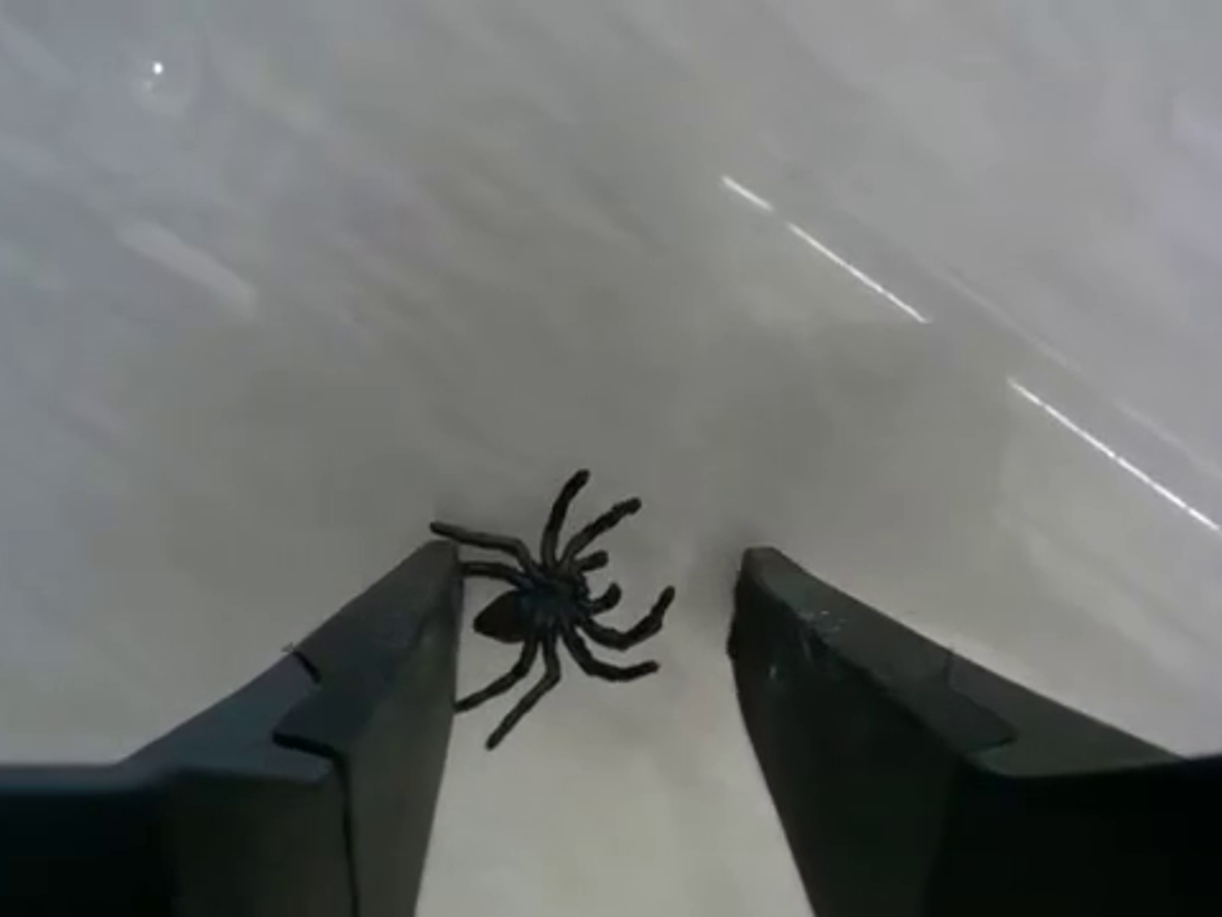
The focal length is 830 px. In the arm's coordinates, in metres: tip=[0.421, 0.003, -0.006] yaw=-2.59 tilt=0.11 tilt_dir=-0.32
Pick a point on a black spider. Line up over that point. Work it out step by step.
Black spider: pixel (540, 615)
Where the gripper would land: (614, 600)
Offset right in the picture ≈ -0.009 m
Offset up in the picture ≈ 0.000 m
Picture right, in the arm's axes = (cos(yaw), sin(yaw)) = (cos(-2.59), sin(-2.59)) = (-0.852, -0.524)
Picture up, in the arm's axes = (-sin(yaw), cos(yaw)) = (0.524, -0.852)
Move = offset right * picture right + offset up * picture up = -0.009 * (-0.852, -0.524) + 0.000 * (0.524, -0.852) = (0.008, 0.005) m
New position = tip + move = (0.421, 0.003) + (0.008, 0.005) = (0.429, 0.008) m
Distance to move = sqrt(0.008^2 + 0.005^2) = 0.009 m
Lined up before the move (within 0.02 m)? 0.009 < 0.02, so yes
